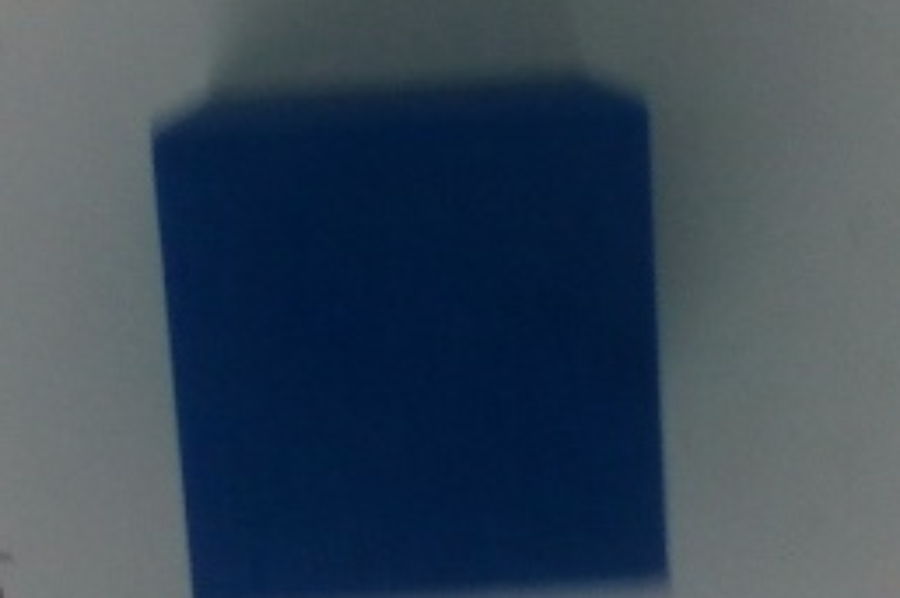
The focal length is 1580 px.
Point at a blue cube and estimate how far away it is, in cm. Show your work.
Position in the image: (414, 347)
Endpoints: (169, 354), (658, 326)
Apparent size = √((658 - 169)² + (354 - 326)²) = 490 px
Physical size ≈ 5.2 cm
Distance from the camera = focal length × physical size / apparent size = 1580 × 5.2 / 490 = 16.8 cm
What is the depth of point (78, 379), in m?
0.214
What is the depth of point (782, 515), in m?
0.221
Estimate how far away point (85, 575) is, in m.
0.219
